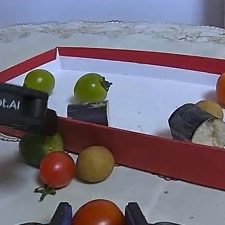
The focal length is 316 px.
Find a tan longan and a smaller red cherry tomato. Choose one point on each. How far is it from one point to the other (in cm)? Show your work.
Tan longan: at (95, 164), depth ≈ 21.4 cm
Smaller red cherry tomato: at (57, 169), depth ≈ 21.1 cm
Difference across the image ≈ 2.6 cm
Depth difference = 21.4 - 21.1 = 0.3 cm
Straight-line distance = √(difference across the image² + depth difference²) = √(2.6² + 0.3²) = 2.6 cm
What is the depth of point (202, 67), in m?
0.352
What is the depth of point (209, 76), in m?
0.350
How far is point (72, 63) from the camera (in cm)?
44.1
